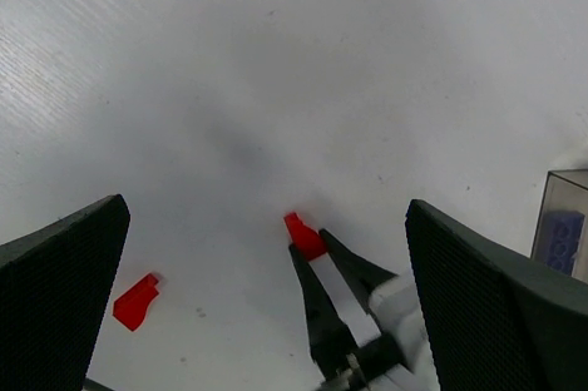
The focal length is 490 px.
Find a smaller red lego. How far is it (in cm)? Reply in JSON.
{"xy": [131, 306], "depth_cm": 31.7}
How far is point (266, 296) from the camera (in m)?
0.36
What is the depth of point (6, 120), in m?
0.28
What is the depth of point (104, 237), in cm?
13.2
